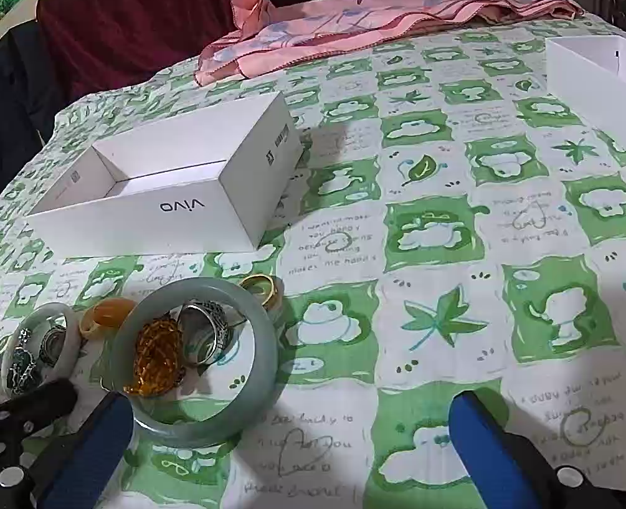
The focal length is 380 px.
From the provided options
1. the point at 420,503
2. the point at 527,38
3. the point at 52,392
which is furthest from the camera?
the point at 527,38

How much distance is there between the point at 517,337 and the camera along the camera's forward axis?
0.120 metres

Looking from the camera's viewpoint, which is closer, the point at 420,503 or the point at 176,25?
the point at 420,503

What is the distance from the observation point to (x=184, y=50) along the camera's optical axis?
580mm

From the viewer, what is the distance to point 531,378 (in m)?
0.108

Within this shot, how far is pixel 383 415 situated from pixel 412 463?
19mm

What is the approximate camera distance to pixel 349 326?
0.143 m

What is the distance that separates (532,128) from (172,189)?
211mm

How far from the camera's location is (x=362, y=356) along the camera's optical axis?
0.437 feet

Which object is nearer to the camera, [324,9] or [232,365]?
[232,365]

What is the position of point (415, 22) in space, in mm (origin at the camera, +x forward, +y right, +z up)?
(363, 117, 261)

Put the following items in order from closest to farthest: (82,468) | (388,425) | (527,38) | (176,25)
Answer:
(82,468) → (388,425) → (527,38) → (176,25)

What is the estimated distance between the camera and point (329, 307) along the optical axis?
6.01 inches

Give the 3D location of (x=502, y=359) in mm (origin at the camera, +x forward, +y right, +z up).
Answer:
(116, 65, -34)

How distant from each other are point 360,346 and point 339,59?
335 mm

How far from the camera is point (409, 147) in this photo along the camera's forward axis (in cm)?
21.7

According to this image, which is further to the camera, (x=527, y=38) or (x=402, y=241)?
(x=527, y=38)

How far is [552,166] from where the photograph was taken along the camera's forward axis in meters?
0.175

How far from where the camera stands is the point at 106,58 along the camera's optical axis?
596 millimetres

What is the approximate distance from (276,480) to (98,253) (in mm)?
194

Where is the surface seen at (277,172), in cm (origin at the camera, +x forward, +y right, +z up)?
(21.3, -2.0, 4.7)

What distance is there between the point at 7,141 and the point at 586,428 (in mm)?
1165

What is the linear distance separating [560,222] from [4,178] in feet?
3.803
